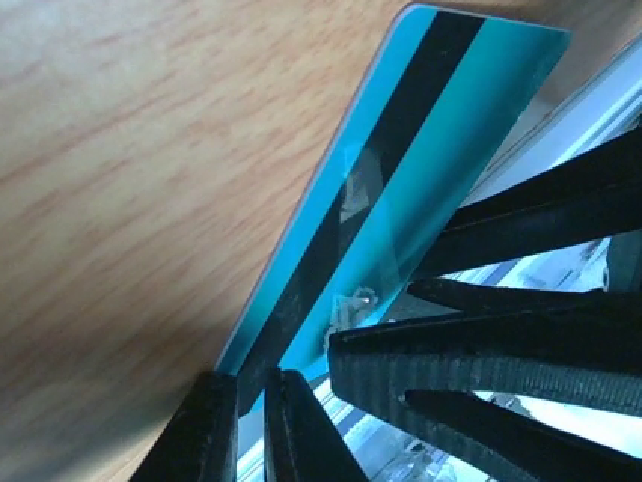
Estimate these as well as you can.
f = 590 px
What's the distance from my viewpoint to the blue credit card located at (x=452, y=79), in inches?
3.2
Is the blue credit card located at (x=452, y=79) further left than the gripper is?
No.
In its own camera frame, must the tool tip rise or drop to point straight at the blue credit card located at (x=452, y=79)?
up
